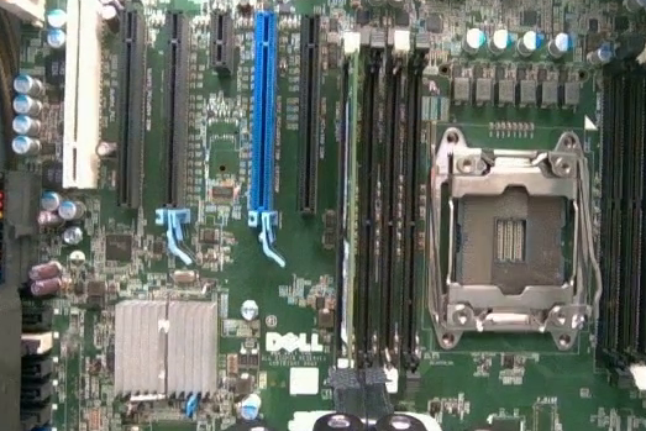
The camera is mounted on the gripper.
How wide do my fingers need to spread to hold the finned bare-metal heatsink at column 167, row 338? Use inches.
1.8 in.
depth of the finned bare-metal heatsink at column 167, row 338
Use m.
0.220 m.
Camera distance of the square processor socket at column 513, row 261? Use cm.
22.8 cm.
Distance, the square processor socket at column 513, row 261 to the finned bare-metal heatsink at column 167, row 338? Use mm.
164 mm.
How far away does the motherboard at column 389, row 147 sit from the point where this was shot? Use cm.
22.7 cm.
